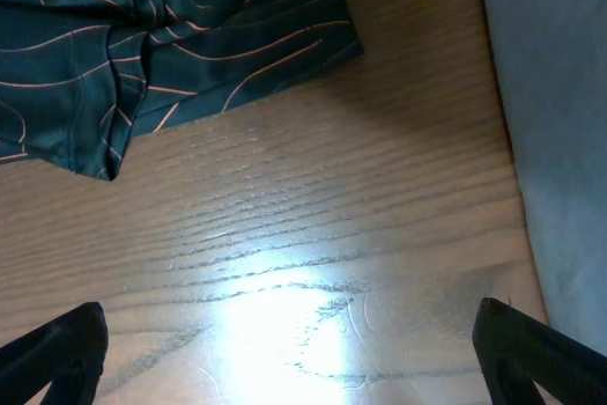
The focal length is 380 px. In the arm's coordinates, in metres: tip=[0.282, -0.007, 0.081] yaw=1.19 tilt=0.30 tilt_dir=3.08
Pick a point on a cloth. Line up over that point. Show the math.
Cloth: pixel (65, 70)
Going straight down, the gripper lands at: (305, 237)
Offset right in the image ≈ -0.121 m
Offset up in the image ≈ 0.083 m
Image right, in the arm's axes = (cos(yaw), sin(yaw)) = (cos(1.19), sin(1.19)) = (0.372, 0.928)
Image up, in the arm's axes = (-sin(yaw), cos(yaw)) = (-0.928, 0.372)
Move = offset right × image right + offset up × image up = -0.121 × (0.372, 0.928) + 0.083 × (-0.928, 0.372) = (-0.122, -0.081) m
Goal = tip + move = (0.282, -0.007) + (-0.122, -0.081) = (0.160, -0.088) m
Length of the move = √((-0.122)² + (-0.081)²) = 0.146 m
Lined up before moving (within 0.02 m)? 0.146 ≥ 0.02, so no
